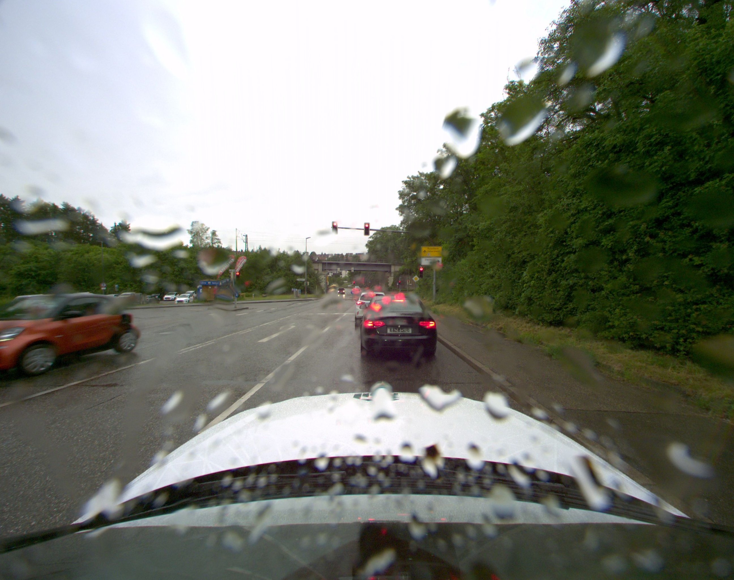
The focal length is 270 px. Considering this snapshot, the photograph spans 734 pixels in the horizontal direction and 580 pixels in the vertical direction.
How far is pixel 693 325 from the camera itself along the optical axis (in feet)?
14.5

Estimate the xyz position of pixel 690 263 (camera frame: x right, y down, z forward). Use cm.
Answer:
(518, -39, 447)

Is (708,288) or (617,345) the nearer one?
(708,288)

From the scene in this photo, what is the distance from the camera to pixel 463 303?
53.4 ft

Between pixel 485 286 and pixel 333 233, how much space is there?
12.5 m

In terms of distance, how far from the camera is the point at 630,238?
5373 millimetres

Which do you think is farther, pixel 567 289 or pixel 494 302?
pixel 494 302

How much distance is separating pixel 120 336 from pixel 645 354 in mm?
11289

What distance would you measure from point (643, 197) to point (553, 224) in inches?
83.8

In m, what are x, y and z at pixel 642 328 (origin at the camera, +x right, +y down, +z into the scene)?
(5.05, 0.75, 5.14)

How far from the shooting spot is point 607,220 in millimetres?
5893

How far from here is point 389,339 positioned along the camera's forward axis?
5.74 meters

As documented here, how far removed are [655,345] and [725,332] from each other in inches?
55.1

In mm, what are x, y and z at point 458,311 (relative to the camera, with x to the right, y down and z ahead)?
(4724, 1254, 15012)

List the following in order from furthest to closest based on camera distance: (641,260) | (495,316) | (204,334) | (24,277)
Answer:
(24,277) → (495,316) → (204,334) → (641,260)

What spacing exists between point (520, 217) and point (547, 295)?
151 inches

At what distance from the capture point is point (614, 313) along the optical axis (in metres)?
5.75

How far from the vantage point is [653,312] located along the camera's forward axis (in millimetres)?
5471

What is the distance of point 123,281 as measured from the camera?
5445 centimetres

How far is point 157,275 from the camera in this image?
53.7 metres

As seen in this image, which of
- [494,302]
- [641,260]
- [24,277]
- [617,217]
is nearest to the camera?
[641,260]

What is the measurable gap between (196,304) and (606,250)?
35.9 metres

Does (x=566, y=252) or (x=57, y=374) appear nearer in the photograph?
(x=57, y=374)
